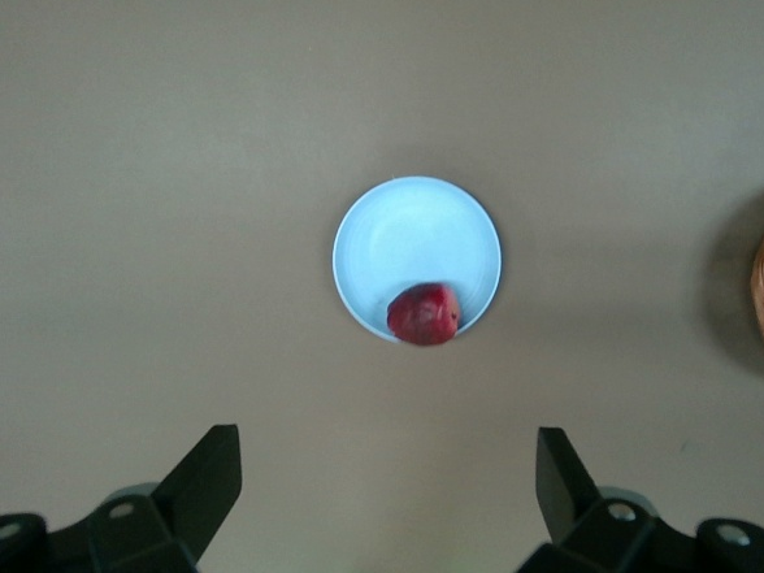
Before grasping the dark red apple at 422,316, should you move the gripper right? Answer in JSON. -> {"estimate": true}
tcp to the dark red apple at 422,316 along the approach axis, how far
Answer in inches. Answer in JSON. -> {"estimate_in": 15.8}
